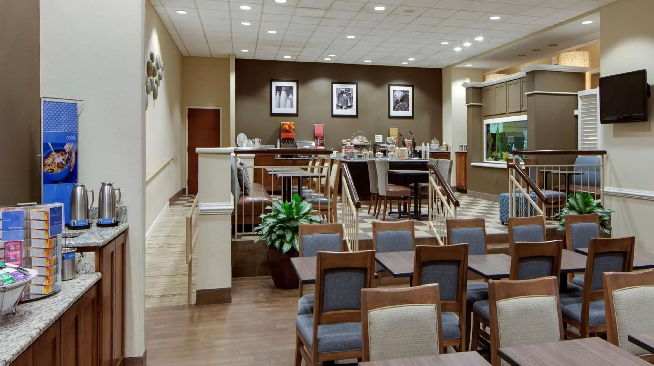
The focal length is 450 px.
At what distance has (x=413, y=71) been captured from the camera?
11953 millimetres

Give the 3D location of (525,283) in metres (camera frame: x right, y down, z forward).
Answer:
(0.89, 0.45, 2.00)

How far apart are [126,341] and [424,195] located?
17.8 feet

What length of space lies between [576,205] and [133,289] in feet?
16.8

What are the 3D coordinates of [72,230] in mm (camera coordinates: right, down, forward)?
(-1437, 267, 2523)

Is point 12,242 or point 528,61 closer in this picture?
point 12,242

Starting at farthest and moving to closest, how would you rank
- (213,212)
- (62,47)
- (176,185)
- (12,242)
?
(176,185)
(213,212)
(62,47)
(12,242)

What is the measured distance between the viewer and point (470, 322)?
3.11m

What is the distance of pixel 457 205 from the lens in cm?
512

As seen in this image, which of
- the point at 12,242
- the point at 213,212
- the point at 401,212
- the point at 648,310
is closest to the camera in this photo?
the point at 12,242

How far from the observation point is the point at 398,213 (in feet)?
24.2

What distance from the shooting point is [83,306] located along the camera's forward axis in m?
2.05

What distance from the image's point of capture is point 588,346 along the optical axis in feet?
5.65

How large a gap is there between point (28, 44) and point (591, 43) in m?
9.52

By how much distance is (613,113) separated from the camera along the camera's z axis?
628 cm

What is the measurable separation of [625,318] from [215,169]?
11.1 ft

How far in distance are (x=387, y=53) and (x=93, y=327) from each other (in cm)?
922

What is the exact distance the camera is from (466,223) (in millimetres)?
3729

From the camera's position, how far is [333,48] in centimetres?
972

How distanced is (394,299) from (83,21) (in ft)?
8.07

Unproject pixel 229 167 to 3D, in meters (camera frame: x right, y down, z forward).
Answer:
(-0.94, -0.15, 4.29)

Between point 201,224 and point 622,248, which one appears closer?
point 622,248

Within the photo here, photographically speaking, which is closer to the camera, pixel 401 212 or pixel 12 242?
pixel 12 242
